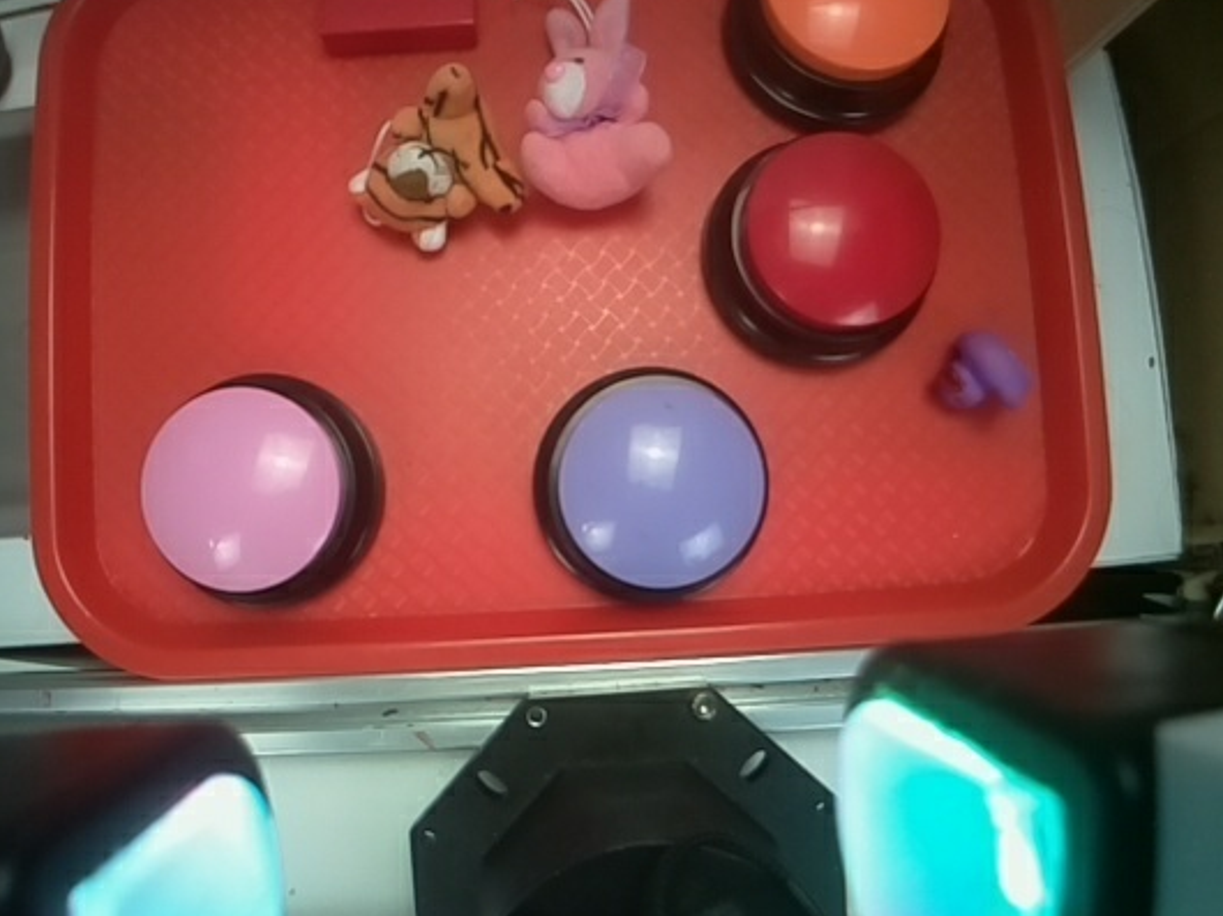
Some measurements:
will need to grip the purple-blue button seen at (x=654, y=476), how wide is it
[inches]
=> roughly 3.0 in
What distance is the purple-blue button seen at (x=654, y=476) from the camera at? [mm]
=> The camera is 254 mm from the purple-blue button seen at (x=654, y=476).
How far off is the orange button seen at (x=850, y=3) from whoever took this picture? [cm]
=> It's roughly 26.8 cm from the lens.
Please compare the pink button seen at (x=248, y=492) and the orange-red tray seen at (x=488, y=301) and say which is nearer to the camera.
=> The pink button is nearer.
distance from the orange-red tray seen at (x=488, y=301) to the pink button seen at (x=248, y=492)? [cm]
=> Somewhere around 11.5 cm.
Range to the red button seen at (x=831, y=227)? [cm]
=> Roughly 26.0 cm.
